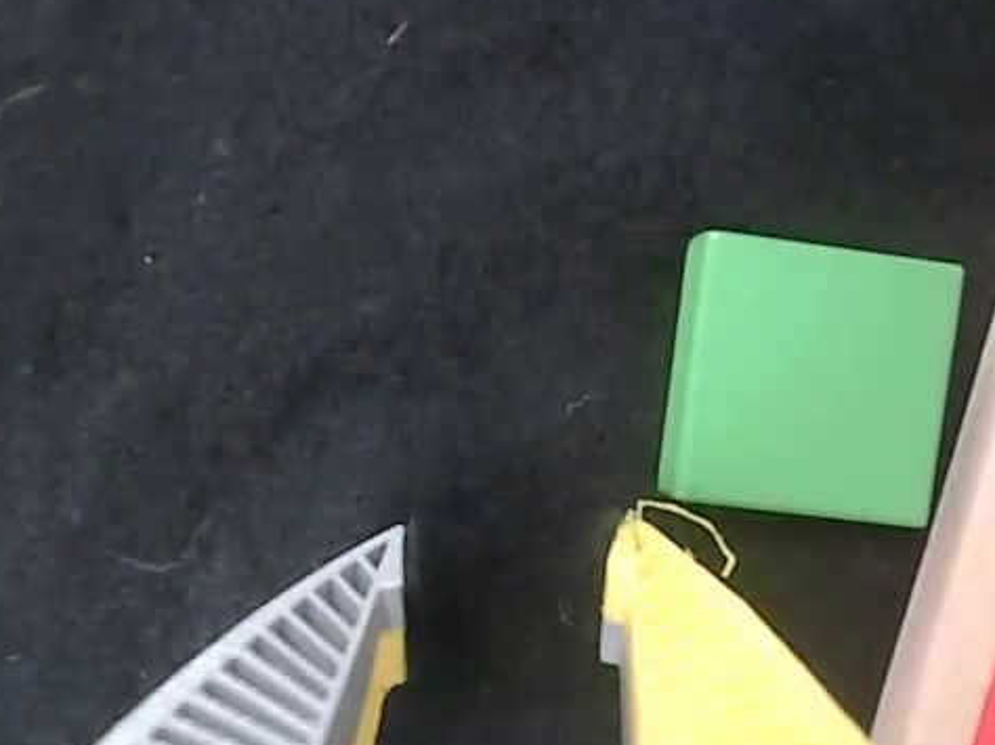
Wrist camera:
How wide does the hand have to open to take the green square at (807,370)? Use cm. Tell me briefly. The real width of the green square at (807,370) is roughly 3.5 cm.
